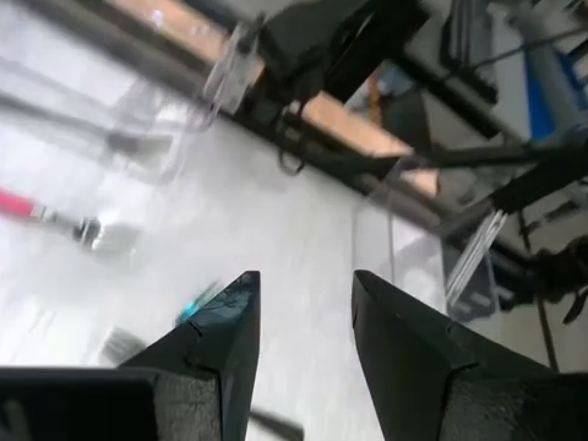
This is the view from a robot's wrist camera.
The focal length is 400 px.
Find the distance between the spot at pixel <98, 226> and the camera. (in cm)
About 37.3 cm
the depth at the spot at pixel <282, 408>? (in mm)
About 390 mm
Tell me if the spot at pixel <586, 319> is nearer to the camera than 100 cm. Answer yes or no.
No
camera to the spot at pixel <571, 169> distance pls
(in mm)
About 528 mm
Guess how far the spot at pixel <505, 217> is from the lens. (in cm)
About 60.0 cm
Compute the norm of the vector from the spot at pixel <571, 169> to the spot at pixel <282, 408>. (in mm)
About 464 mm
